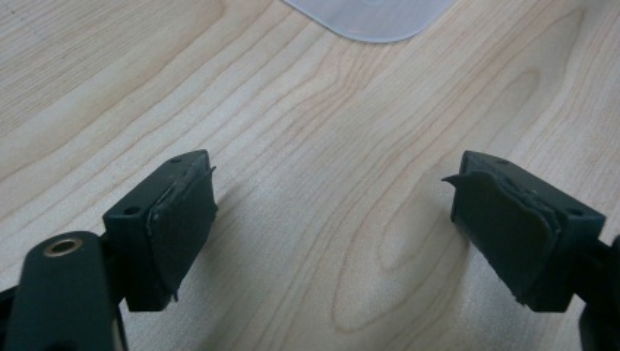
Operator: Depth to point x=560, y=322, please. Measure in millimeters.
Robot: Point x=560, y=322 is at a depth of 89 millimeters.
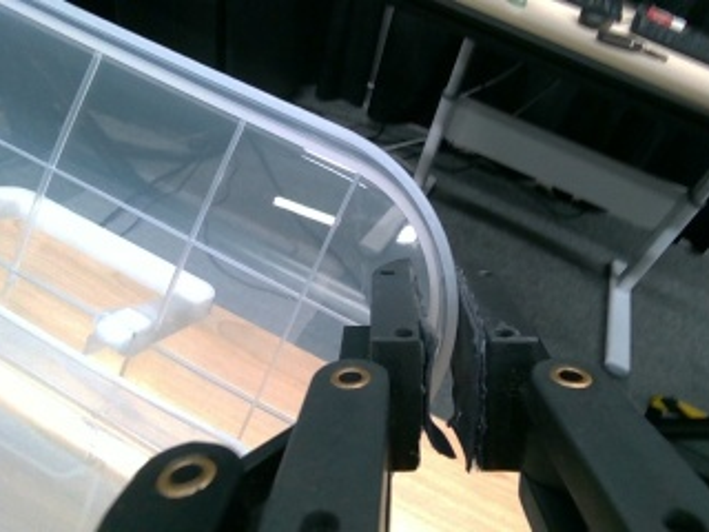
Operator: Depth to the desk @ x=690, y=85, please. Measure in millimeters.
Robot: The desk @ x=690, y=85 is at a depth of 780 millimeters.
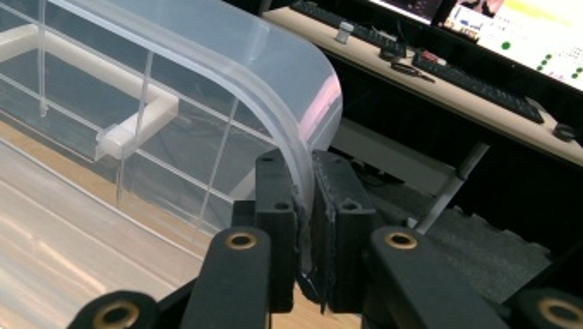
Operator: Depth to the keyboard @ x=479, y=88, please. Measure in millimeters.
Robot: The keyboard @ x=479, y=88 is at a depth of 1223 millimeters.
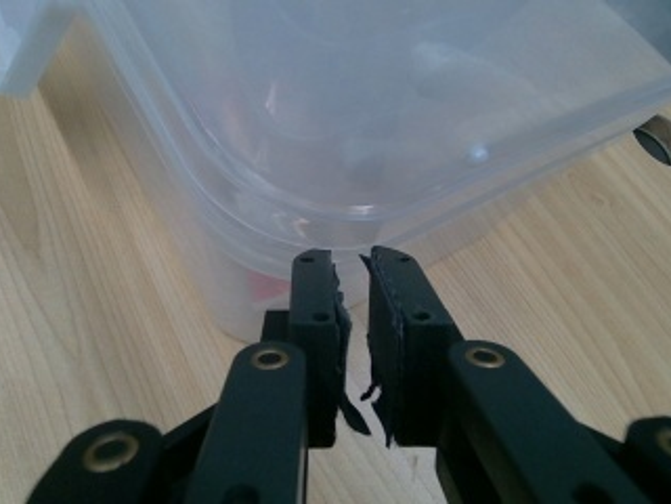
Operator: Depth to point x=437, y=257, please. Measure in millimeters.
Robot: Point x=437, y=257 is at a depth of 240 millimeters.
